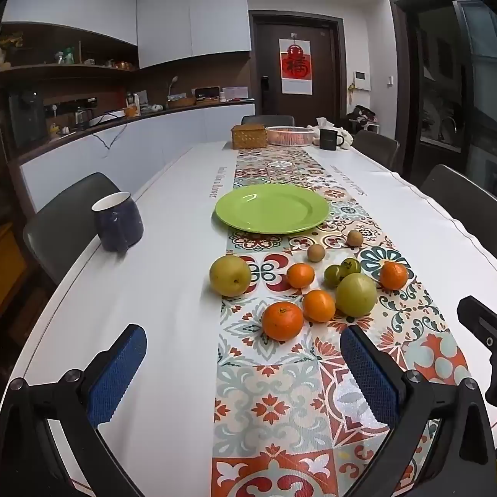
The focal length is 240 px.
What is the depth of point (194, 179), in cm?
67.5
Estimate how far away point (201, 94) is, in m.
1.813
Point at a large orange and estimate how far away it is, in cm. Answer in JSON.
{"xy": [283, 318], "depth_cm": 21.8}
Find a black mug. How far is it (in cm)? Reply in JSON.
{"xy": [327, 135], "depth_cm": 92.3}
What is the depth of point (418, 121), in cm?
133.9
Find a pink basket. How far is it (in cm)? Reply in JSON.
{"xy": [278, 135], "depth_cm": 100.6}
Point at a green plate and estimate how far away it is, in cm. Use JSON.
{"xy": [268, 209], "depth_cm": 46.0}
